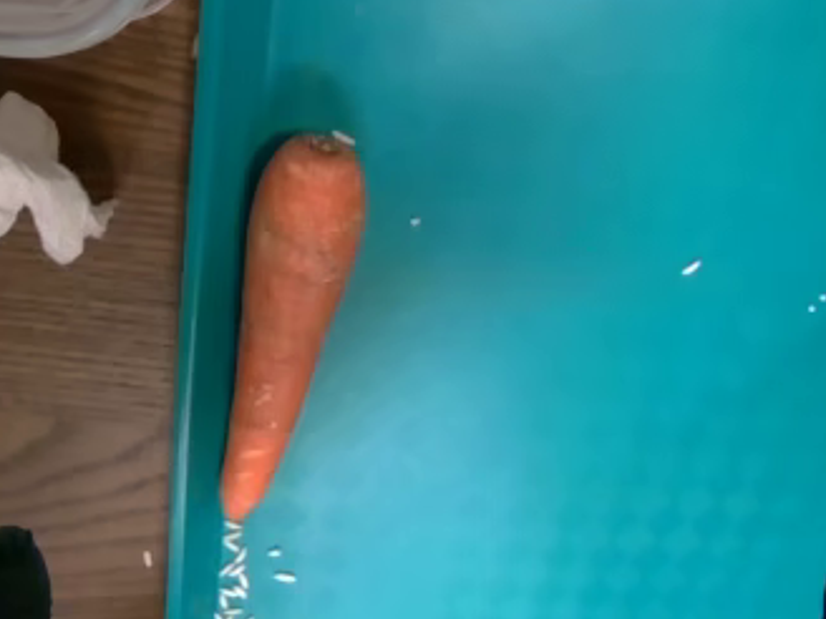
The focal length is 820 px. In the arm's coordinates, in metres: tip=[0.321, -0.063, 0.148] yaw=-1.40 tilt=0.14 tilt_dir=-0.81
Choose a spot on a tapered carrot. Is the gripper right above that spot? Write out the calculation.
Tapered carrot: pixel (311, 207)
Going straight down, the gripper lands at: (373, 205)
Gap right in the image: about -0.017 m
Gap up in the image: about 0.008 m
Image right, in the arm's axes = (cos(yaw), sin(yaw)) = (cos(-1.40), sin(-1.40)) = (0.170, -0.985)
Image up, in the arm's axes = (-sin(yaw), cos(yaw)) = (0.985, 0.170)
Move = gap right * image right + gap up * image up = -0.017 * (0.170, -0.985) + 0.008 * (0.985, 0.170) = (0.005, 0.018) m
Goal = tip + move = (0.321, -0.063) + (0.005, 0.018) = (0.326, -0.045) m
Distance to move = sqrt(0.005^2 + 0.018^2) = 0.019 m
Lined up (within 0.02 m)? 0.019 < 0.02, so yes
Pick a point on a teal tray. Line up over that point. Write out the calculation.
Teal tray: pixel (724, 69)
Going straight down, the gripper lands at: (373, 205)
Gap right in the image: about 0.099 m
Gap up in the image: about 0.039 m
Image right, in the arm's axes = (cos(yaw), sin(yaw)) = (cos(-1.40), sin(-1.40)) = (0.170, -0.985)
Image up, in the arm's axes = (-sin(yaw), cos(yaw)) = (0.985, 0.170)
Move = gap right * image right + gap up * image up = 0.099 * (0.170, -0.985) + 0.039 * (0.985, 0.170) = (0.055, -0.091) m
Goal = tip + move = (0.321, -0.063) + (0.055, -0.091) = (0.376, -0.154) m
Distance to move = sqrt(0.055^2 + (-0.091)^2) = 0.106 m
Lined up already (within 0.02 m)? 0.106 >= 0.02, so no
